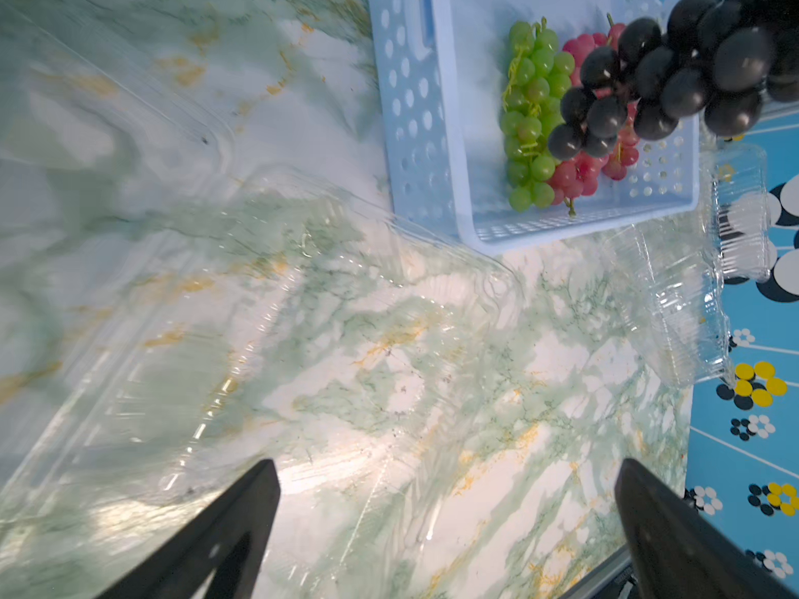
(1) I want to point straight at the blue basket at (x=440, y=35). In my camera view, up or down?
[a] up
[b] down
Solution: a
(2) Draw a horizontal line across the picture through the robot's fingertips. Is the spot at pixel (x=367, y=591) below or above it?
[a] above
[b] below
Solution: b
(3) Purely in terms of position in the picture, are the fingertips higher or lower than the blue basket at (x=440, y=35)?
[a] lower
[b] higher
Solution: a
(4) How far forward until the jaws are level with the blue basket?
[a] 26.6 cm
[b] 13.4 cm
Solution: b
